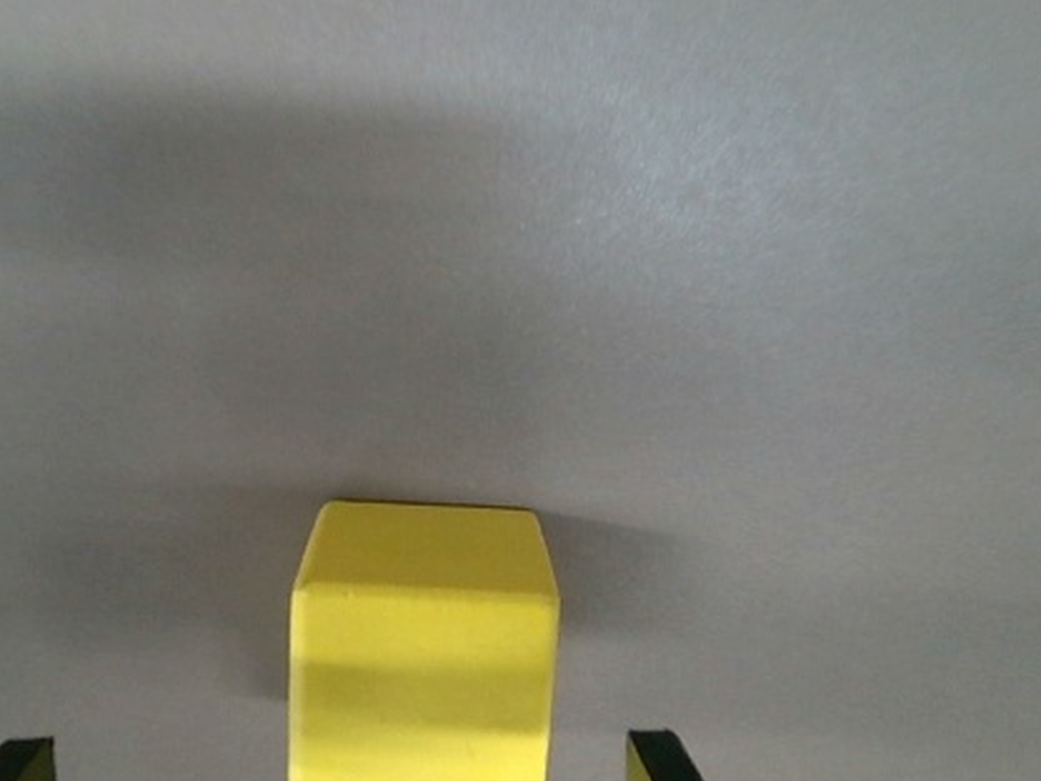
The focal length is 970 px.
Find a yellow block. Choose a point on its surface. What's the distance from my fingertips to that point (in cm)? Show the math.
Where the fingertips would meet: pixel (342, 752), depth ≈ 16.4 cm
Yellow block: pixel (426, 602), depth ≈ 17.9 cm
Forward = object depth - fingertip depth = 17.9 - 16.4 = 1.5 cm
Right of the fingertips ≈ 1.4 cm
Down from the fingertips ≈ -2.2 cm
Total distance = √(forward² + right² + down²) = √(1.5² + 1.4² + (-2.2)²) = 3.0 cm
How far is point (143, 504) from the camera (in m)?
0.222
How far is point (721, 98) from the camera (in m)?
0.199
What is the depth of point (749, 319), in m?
0.209
